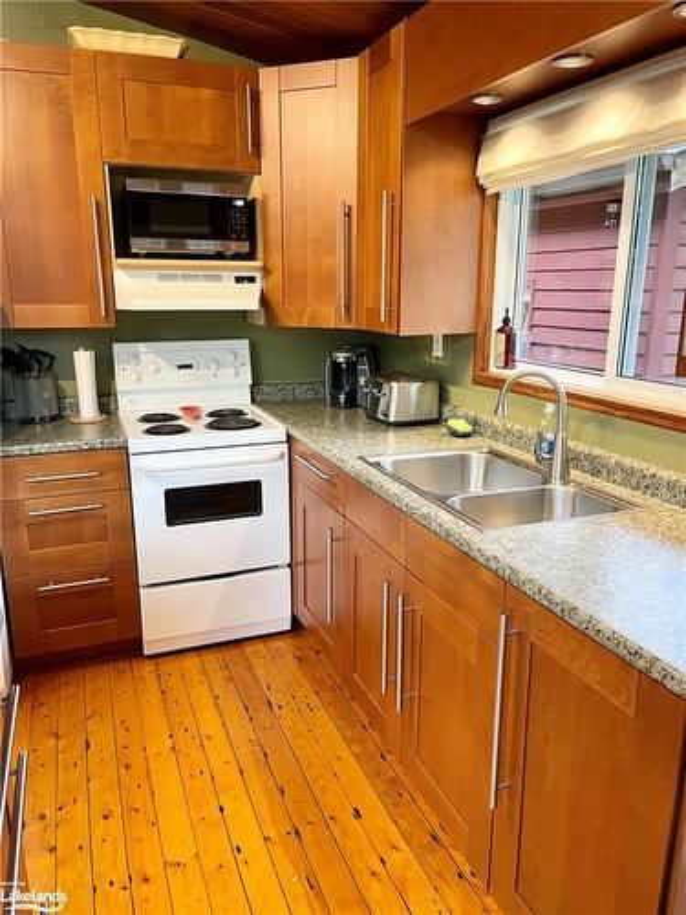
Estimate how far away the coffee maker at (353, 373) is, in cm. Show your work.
Edge pixels: (350, 346), (350, 408)
Actual size ≈ 28.1 cm
Size in the image = 408 - 346 = 62 px
Focal length ≈ 660 px
Distance = focal length * actual size / size in the image = 660 * 28.1 / 62 = 299.1 cm
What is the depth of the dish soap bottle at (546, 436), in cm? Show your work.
Edge pixels: (548, 402), (542, 467)
Actual size ≈ 19.5 cm
Size in the image = sqrt((548 - 542)^2 + (467 - 402)^2) = 65 px
Distance = focal length * actual size / size in the image = 660 * 19.5 / 65 = 198.0 cm
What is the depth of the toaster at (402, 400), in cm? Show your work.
Edge pixels: (364, 400), (440, 400)
Actual size ≈ 29.7 cm
Size in the image = 440 - 364 = 76 px
Distance = focal length * actual size / size in the image = 660 * 29.7 / 76 = 257.9 cm
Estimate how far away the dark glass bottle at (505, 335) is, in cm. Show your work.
Edge pixels: (505, 308), (505, 369)
Actual size ≈ 22.0 cm
Size in the image = 369 - 308 = 61 px
Distance = focal length * actual size / size in the image = 660 * 22.0 / 61 = 238.0 cm
